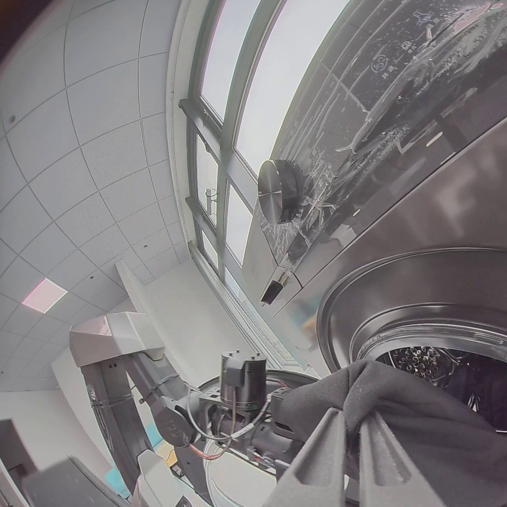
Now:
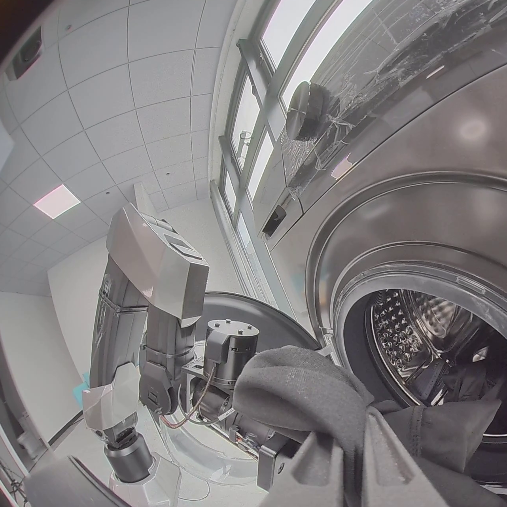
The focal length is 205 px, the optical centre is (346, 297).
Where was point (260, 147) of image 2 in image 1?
[227, 201]
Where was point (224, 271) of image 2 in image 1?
[224, 327]
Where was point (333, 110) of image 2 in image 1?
[310, 192]
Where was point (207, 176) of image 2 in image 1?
[184, 239]
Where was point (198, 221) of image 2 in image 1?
[186, 285]
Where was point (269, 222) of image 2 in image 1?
[267, 292]
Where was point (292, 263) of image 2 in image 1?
[299, 327]
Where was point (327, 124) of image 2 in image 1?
[307, 207]
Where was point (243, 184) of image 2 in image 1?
[221, 239]
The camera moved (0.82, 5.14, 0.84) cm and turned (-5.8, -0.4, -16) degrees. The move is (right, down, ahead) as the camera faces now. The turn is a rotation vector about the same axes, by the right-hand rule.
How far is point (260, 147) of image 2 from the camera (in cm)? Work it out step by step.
Match in image 1: (227, 201)
Lens distortion: too large to triangulate
Depth ≈ 153.4 cm
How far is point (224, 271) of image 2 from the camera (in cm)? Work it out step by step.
Match in image 1: (224, 327)
Lens distortion: too large to triangulate
Depth ≈ 320.6 cm
